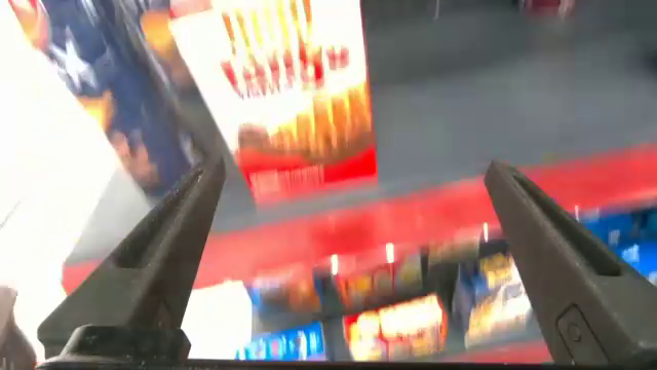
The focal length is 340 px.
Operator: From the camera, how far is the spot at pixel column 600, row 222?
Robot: It's 489 mm away.
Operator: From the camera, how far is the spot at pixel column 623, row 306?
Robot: It's 69 mm away.
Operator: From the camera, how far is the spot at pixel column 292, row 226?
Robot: It's 236 mm away.
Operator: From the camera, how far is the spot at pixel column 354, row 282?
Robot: It's 552 mm away.
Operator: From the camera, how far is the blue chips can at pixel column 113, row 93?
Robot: It's 221 mm away.
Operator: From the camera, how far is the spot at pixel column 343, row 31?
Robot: It's 174 mm away.
